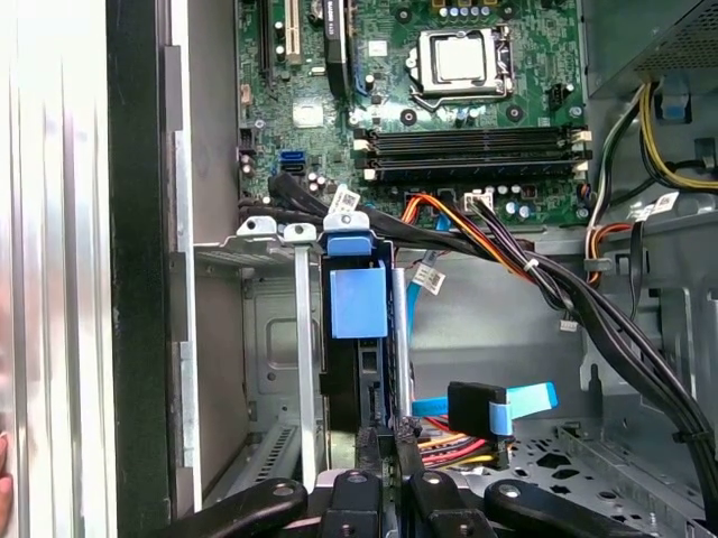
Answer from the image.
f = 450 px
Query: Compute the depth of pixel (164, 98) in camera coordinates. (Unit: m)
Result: 0.157
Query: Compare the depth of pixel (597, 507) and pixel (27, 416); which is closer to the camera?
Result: pixel (597, 507)
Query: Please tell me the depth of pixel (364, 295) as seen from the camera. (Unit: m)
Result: 0.168
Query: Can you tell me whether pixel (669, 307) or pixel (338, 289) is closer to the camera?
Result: pixel (338, 289)
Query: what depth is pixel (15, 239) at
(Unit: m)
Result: 0.330
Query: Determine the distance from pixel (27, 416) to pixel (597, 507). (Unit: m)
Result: 0.382
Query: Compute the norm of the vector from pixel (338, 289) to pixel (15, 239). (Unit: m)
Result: 0.301
